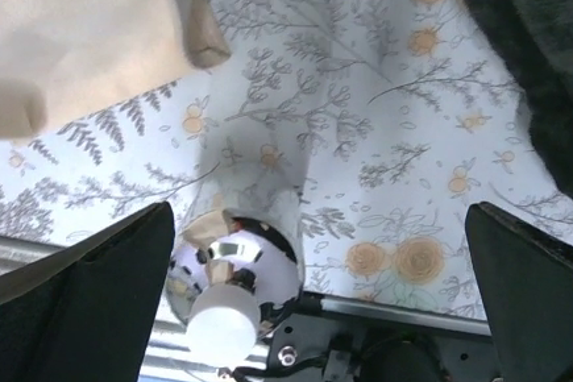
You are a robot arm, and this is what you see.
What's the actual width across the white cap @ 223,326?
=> approx. 2.9 cm
